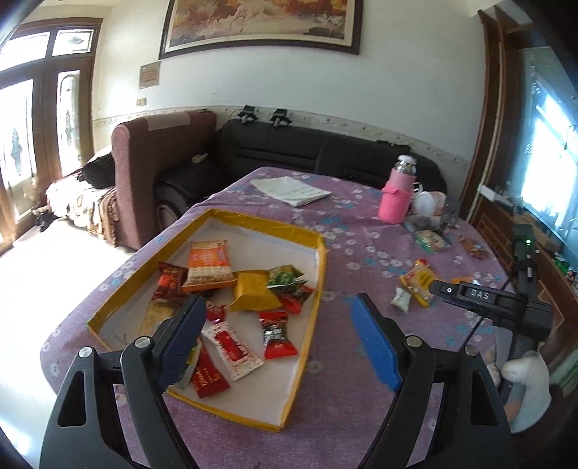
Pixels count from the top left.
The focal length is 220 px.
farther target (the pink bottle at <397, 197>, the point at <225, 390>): pink bottle at <397, 197>
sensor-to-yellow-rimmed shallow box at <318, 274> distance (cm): 32.5
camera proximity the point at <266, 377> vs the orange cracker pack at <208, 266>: point at <266, 377>
